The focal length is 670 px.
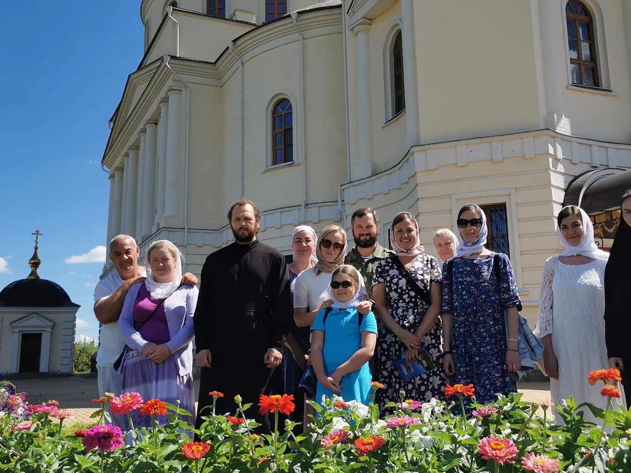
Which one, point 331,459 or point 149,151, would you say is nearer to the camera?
point 331,459

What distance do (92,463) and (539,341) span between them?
3.10m

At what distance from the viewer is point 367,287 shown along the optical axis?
4730mm

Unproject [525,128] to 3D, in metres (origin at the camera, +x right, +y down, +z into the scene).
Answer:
(3.66, -1.88, 11.42)

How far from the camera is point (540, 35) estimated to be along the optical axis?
11.7m

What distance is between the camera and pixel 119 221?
26.4 m

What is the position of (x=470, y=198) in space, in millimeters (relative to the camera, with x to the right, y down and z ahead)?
(2733, -670, 11658)

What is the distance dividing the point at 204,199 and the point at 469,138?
9.35 meters

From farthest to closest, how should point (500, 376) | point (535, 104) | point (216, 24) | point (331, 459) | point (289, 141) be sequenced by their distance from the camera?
point (216, 24) > point (289, 141) > point (535, 104) > point (500, 376) > point (331, 459)

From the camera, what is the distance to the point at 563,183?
37.3 feet

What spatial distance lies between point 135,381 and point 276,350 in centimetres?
93

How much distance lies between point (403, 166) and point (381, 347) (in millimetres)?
8559

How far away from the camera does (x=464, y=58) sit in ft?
39.2

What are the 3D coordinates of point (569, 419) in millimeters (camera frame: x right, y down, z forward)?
(850, 612, 2242)

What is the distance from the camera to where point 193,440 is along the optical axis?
2.68 m

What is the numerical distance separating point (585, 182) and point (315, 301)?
27.0ft

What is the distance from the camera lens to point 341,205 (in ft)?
50.7

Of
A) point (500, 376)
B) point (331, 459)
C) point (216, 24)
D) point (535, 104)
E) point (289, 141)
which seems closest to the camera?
point (331, 459)

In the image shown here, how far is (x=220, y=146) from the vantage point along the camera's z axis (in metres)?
19.3

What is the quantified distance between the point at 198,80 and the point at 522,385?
43.0ft

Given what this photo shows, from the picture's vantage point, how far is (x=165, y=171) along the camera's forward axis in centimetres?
1929

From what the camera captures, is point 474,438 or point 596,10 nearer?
point 474,438

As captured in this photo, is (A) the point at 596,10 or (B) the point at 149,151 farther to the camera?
(B) the point at 149,151
